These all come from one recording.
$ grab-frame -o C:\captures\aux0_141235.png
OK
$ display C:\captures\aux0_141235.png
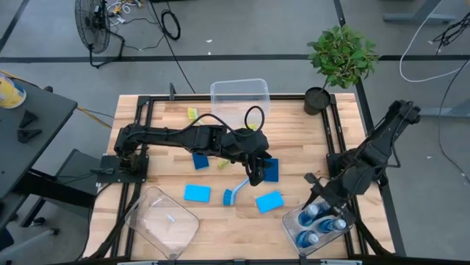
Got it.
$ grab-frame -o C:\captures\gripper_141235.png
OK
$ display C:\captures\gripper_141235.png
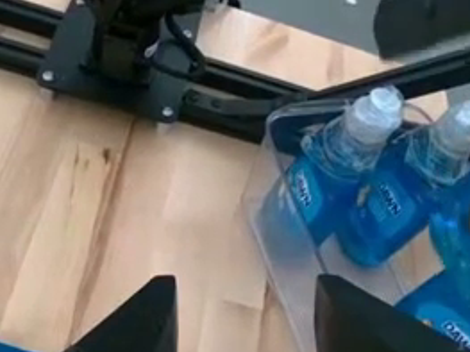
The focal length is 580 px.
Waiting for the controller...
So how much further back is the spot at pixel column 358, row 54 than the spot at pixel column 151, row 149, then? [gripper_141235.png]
Close to 6.6 in.
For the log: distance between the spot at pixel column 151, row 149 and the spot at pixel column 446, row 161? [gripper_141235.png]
Estimated: 9.5 in.
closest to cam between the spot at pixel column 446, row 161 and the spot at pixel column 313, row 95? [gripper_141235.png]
The spot at pixel column 446, row 161 is nearer the lens.
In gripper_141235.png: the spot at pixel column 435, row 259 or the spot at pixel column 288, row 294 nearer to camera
The spot at pixel column 288, row 294 is nearer the lens.
